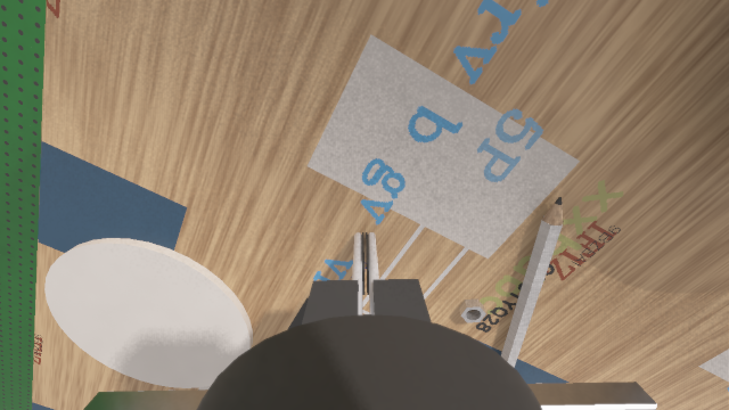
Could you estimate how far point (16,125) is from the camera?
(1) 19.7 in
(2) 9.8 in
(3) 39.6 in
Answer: 3
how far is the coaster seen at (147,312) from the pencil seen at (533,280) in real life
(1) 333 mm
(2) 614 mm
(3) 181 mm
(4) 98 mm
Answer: 3
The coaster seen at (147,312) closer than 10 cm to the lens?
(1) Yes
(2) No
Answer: 2
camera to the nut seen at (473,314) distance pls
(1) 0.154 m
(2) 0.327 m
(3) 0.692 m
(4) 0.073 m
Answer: 1
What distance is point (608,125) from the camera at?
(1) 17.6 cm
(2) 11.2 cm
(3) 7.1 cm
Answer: 2
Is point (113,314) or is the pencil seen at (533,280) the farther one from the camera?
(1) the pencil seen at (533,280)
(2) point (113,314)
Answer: 2
